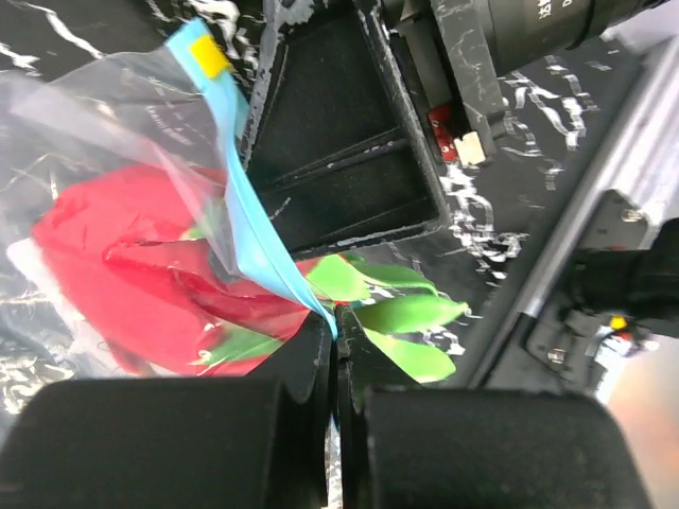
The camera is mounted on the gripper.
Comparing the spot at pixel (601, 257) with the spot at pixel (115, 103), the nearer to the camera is the spot at pixel (115, 103).
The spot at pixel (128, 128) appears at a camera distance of 32.7 cm.
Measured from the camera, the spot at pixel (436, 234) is 38.9 cm away.
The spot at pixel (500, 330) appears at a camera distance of 40.8 cm.
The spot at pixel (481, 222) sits 40.0 cm from the camera.
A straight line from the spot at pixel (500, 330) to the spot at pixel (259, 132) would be 35.7 cm long.
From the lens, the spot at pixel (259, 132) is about 11.9 cm away.
